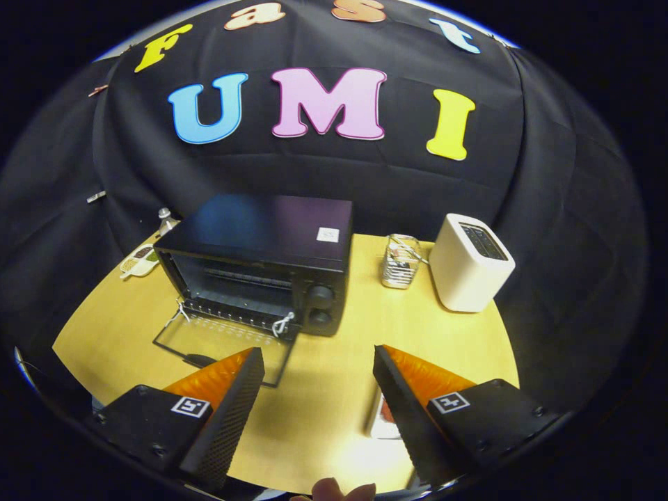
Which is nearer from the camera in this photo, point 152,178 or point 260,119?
point 260,119

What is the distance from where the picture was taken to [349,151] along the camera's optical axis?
0.66 m

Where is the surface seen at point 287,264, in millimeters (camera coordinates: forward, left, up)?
(292, 61, -20)

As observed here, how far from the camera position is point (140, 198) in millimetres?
735

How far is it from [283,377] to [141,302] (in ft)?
1.43

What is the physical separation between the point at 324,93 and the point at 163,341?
866mm

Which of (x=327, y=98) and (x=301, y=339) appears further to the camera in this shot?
(x=327, y=98)

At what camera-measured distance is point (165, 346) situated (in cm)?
32.8

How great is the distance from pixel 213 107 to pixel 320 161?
0.46 metres

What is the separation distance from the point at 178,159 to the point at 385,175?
2.582 feet

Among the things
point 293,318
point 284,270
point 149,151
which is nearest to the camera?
point 284,270

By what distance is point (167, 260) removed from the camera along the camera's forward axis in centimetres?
34.0

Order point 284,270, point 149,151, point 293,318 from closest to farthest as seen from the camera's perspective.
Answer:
point 284,270, point 293,318, point 149,151

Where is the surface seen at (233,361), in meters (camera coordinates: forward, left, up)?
(0.112, 0.059, -0.077)

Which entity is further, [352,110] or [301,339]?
[352,110]

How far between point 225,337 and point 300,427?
240 mm

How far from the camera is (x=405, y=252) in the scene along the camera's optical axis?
54.5 cm

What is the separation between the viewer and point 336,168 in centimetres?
70.5

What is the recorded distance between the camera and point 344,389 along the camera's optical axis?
1.003ft

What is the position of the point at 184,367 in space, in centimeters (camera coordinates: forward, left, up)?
(30.3, 27.6, -25.2)

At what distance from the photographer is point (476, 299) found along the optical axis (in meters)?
0.42

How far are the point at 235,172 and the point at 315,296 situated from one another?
0.67 metres

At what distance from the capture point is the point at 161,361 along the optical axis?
302 millimetres
